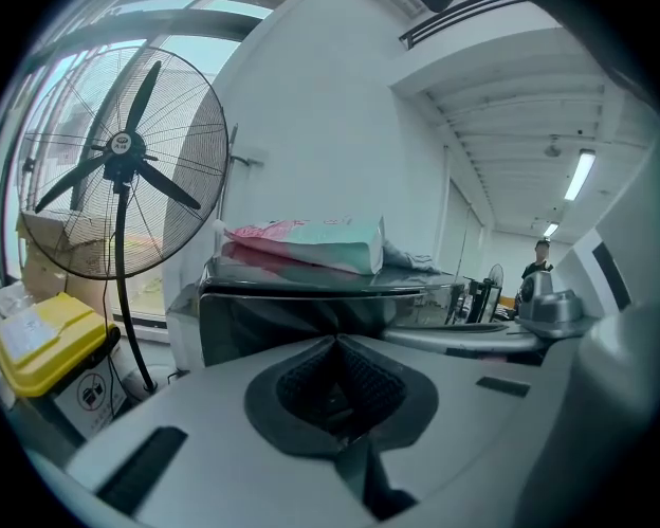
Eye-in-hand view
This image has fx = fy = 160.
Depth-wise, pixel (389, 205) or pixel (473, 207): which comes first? Pixel (389, 205)
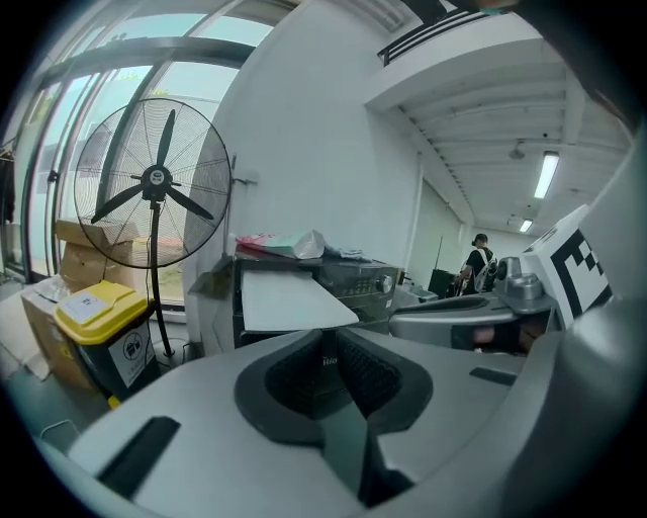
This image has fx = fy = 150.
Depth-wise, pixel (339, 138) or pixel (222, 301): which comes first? Pixel (222, 301)
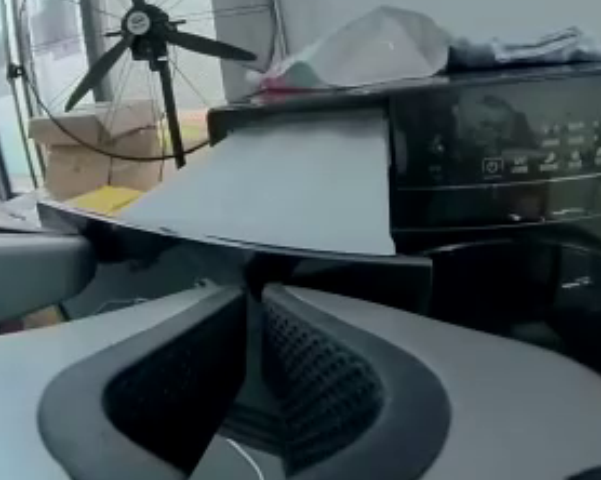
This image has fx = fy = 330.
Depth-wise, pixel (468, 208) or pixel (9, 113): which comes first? Pixel (468, 208)
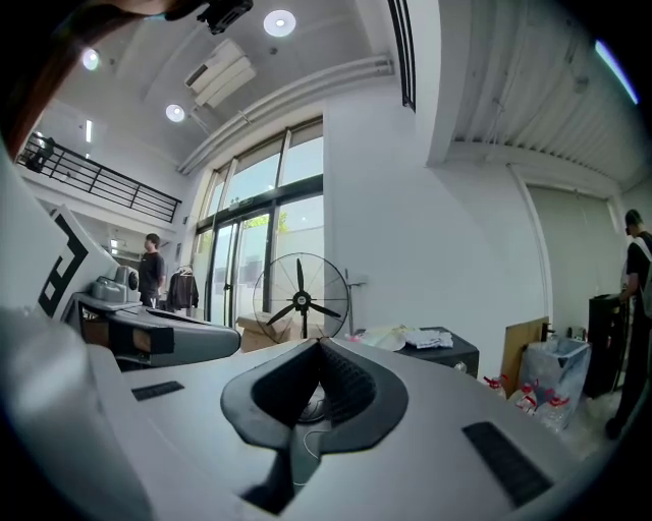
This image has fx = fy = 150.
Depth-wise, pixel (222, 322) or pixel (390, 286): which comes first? Pixel (390, 286)
